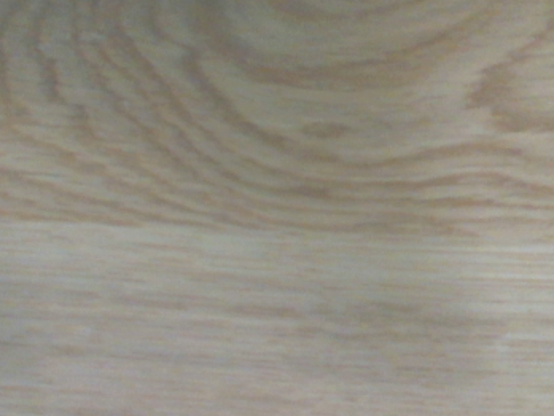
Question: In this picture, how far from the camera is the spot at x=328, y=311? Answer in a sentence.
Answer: The spot at x=328, y=311 lies at roughly 200 millimeters from the camera.

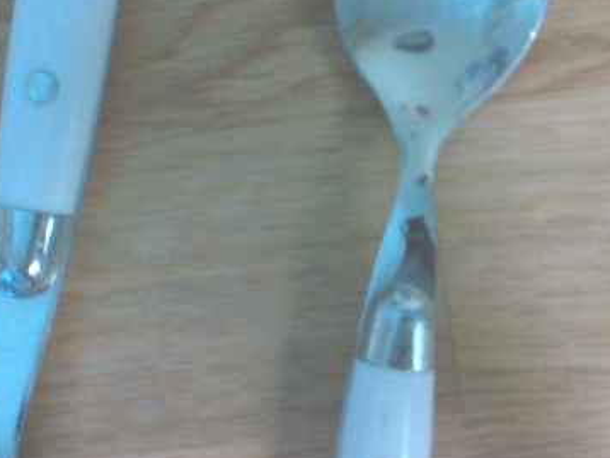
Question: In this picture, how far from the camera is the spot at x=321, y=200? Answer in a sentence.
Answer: The spot at x=321, y=200 lies at roughly 176 millimeters from the camera.

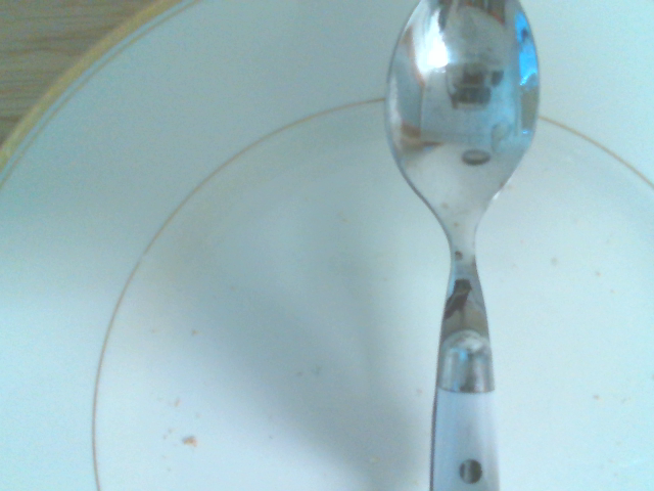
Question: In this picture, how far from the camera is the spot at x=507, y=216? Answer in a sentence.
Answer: The spot at x=507, y=216 lies at roughly 192 millimeters from the camera.

